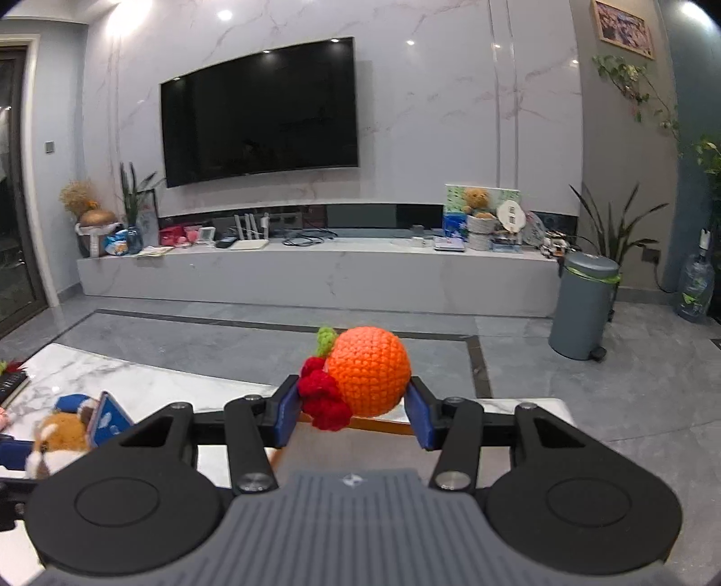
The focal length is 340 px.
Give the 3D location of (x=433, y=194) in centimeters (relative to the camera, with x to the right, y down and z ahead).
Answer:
(37.8, -53.7, 156.4)

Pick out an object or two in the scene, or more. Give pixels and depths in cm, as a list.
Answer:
- crocheted orange (370, 369): 11.4 cm
- grey bin (586, 306): 104.4 cm

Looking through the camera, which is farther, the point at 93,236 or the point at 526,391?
the point at 93,236

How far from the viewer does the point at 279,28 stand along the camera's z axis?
130.2 cm

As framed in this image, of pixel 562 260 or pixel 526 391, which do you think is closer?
pixel 526 391

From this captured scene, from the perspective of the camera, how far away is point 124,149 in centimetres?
170.8

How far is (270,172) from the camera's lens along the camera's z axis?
5.109 feet

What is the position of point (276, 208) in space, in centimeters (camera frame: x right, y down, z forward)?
(-43.3, -51.5, 173.6)

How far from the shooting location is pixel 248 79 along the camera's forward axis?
136.0 cm

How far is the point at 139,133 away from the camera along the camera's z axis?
1.648 metres

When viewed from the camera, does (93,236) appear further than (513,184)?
Yes

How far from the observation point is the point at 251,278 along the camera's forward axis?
5.418 feet

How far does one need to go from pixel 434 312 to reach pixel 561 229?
82.5 cm

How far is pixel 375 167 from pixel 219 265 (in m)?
0.936

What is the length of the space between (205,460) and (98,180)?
252.6 centimetres

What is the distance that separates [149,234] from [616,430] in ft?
8.525

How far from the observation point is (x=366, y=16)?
4.017ft

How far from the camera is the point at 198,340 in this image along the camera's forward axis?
1399mm
